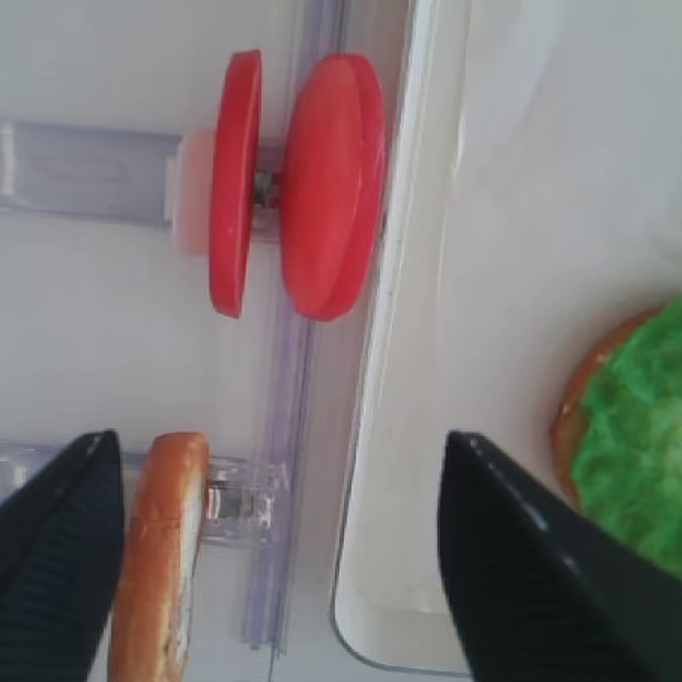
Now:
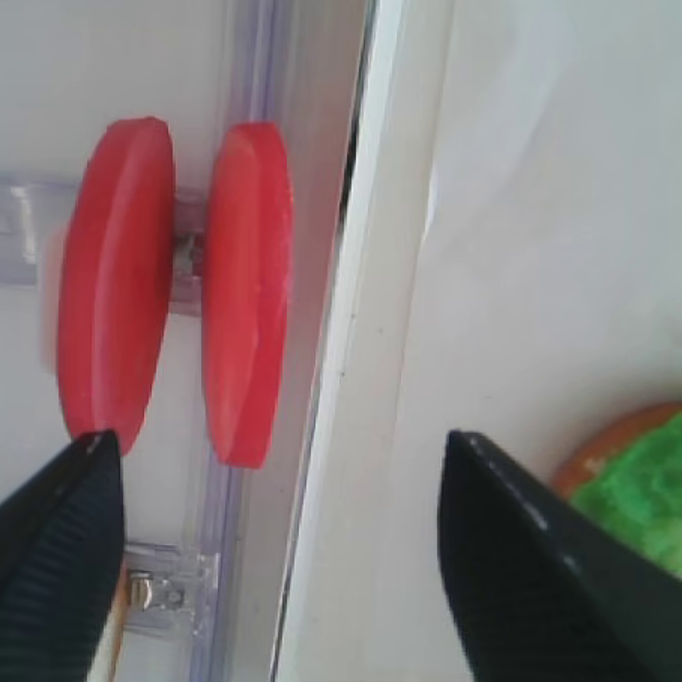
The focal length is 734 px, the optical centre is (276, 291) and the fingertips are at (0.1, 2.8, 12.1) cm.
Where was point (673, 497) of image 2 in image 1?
[671, 379]
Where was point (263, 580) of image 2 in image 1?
[324, 487]
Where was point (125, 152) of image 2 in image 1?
[252, 72]
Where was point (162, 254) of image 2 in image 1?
[253, 178]
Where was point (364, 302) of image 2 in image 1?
[409, 228]
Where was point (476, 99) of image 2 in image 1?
[493, 61]
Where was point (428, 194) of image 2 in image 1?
[458, 136]
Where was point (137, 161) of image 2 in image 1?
[256, 83]
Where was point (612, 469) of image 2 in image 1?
[619, 354]
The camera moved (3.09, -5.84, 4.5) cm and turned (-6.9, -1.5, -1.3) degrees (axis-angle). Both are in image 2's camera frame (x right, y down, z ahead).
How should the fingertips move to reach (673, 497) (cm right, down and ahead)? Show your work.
Match in image 1: (671, 379)
Lens distortion: small
Without the rotation = (671, 379) rotated by (6.9, 1.5, 1.3) degrees = (692, 300)
Parallax in y = 300 - 497 = -197 px
Pixels from centre = 300 - 291 = 9 px
Depth = (focal length * move down - pixels from centre * move ahead) / parallax = (734 * (-5.84) - 9 * 4.5) / (-197) = (-4286.56 - 40.5) / (-197) = -4327.06 / (-197) = 22.0 cm
Right of the camera = (x - centre x) * depth / focal length = (673 - 276) * 22.0 / 734 = 11.9 cm
Down from the camera = (y - centre y) * depth / focal length = (497 - 291) * 22.0 / 734 = 6.2 cm
From the fingertips = (right, down, depth) - fingertips = (11.9, 6.2, 22.0) - (0.1, 2.8, 12.1) = (11.8, 3.4, 9.9) cm
Would the fingertips close on that exact spot? no
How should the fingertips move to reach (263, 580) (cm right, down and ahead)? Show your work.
Match in image 1: (324, 487)
Lens distortion: small
Without the rotation = (324, 487) rotated by (6.9, 1.5, 1.3) degrees = (339, 396)
Parallax in y = 396 - 580 = -184 px
Pixels from centre = 396 - 291 = 105 px
Depth = (focal length * move down - pixels from centre * move ahead) / parallax = (734 * (-5.84) - 105 * 4.5) / (-184) = (-4286.56 - 472.5) / (-184) = -4759.06 / (-184) = 25.9 cm
Right of the camera = (x - centre x) * depth / focal length = (263 - 276) * 25.9 / 734 = -0.5 cm
Down from the camera = (y - centre y) * depth / focal length = (580 - 291) * 25.9 / 734 = 10.2 cm
From the fingertips = (right, down, depth) - fingertips = (-0.5, 10.2, 25.9) - (0.1, 2.8, 12.1) = (-0.6, 7.4, 13.8) cm
Would the fingertips close on that exact spot? no
